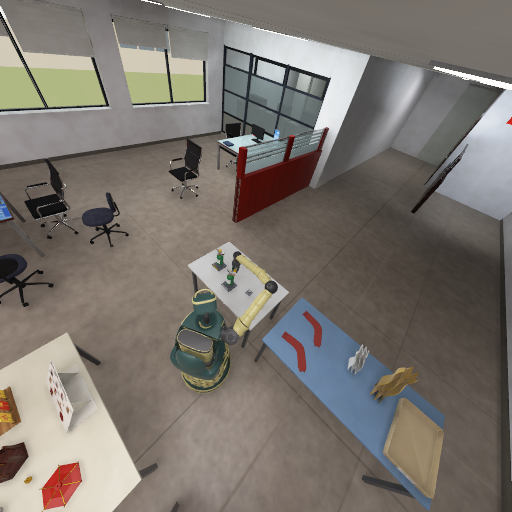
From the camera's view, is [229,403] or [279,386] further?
[279,386]

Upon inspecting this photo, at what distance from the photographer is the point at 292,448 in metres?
2.081

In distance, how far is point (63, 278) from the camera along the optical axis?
288.5 centimetres

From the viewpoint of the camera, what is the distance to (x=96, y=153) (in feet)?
17.076

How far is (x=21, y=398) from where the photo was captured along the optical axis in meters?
1.456

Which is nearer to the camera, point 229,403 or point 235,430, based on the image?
point 235,430

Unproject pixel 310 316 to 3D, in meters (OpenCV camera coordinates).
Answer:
(0.605, 0.671, 2.235)

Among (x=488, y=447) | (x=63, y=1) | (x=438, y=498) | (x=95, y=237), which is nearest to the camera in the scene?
(x=438, y=498)

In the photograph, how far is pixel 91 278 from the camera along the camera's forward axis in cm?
295.3

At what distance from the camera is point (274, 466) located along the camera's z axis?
1974mm

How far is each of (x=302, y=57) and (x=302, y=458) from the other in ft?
23.621

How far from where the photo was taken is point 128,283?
9.822 ft

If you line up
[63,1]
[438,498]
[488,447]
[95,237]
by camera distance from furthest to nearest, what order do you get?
1. [63,1]
2. [95,237]
3. [488,447]
4. [438,498]

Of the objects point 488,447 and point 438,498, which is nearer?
point 438,498

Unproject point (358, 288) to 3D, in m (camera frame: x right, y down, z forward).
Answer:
(1.853, 0.588, 3.642)

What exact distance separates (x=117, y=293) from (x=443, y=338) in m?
5.059

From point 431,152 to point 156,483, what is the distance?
13.194 metres

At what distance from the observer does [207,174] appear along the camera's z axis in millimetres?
5433

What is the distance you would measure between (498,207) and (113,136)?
11.513 metres

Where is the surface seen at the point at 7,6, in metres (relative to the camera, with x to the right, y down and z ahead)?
(-4.002, -4.018, 3.245)

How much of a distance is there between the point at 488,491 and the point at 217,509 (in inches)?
110.16

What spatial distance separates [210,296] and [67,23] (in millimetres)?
6050

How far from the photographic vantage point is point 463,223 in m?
5.927
